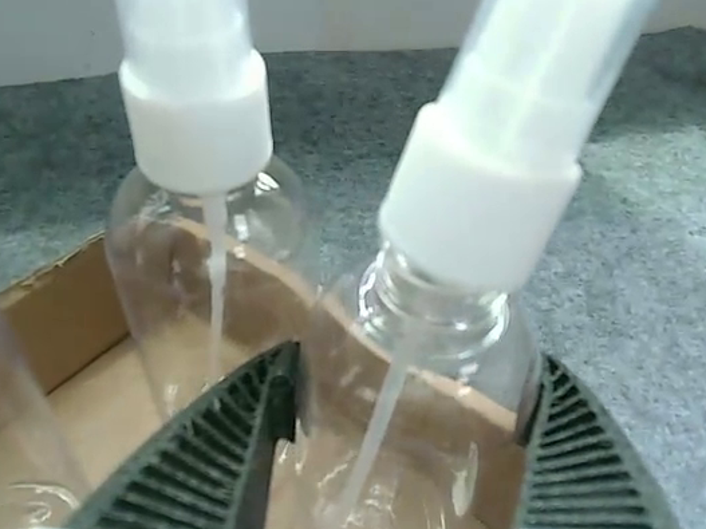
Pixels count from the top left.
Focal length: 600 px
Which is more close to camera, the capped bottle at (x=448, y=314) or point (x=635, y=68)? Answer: The capped bottle at (x=448, y=314)
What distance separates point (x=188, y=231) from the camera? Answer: 4.3 inches
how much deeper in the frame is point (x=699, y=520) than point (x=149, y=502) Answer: 3.8 inches
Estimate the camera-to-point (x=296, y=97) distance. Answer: 12.3 inches
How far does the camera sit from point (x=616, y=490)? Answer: 3.3 inches
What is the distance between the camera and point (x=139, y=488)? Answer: 3.2 inches
